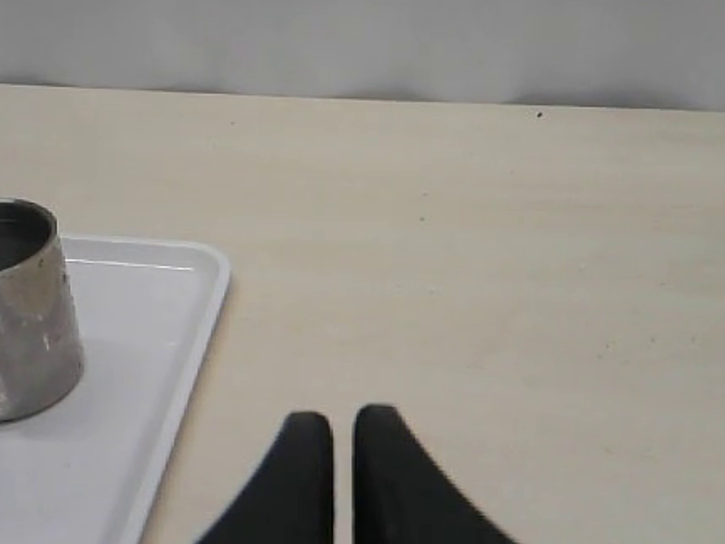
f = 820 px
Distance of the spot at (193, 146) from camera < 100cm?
yes

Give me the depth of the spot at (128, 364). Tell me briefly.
About 40.3cm from the camera.

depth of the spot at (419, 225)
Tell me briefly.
52.7cm.

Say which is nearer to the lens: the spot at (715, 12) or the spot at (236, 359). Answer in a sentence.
The spot at (236, 359) is nearer.

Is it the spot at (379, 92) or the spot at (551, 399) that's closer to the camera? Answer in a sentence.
The spot at (551, 399) is closer.

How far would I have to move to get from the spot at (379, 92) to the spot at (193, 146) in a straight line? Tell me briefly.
Looks like 16.9cm.

